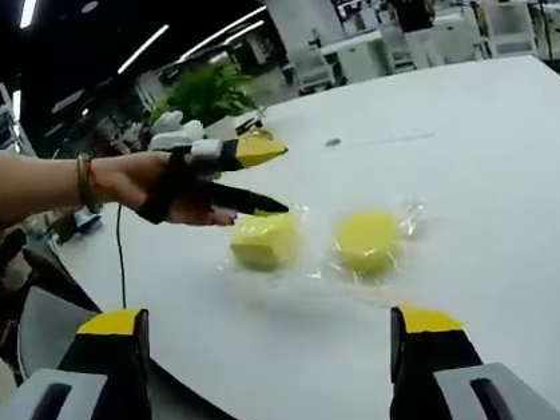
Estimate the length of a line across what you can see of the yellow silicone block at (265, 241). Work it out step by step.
True size ≈ 10.2 cm
Edges: (231, 244), (298, 240)
Size in the image = √((298 - 231)² + (244 - 240)²) = 67 px
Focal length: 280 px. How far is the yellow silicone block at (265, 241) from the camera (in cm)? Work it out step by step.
Distance = focal length · true size / size in the image = 280 · 10.2 / 67 = 42.6 cm
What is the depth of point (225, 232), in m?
0.56
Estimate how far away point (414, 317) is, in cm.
8.4
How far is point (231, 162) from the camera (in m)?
0.28
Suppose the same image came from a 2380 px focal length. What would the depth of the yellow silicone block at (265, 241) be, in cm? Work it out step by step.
Distance = focal length · true size / size in the image = 2380 · 10.2 / 67 = 362.3 cm
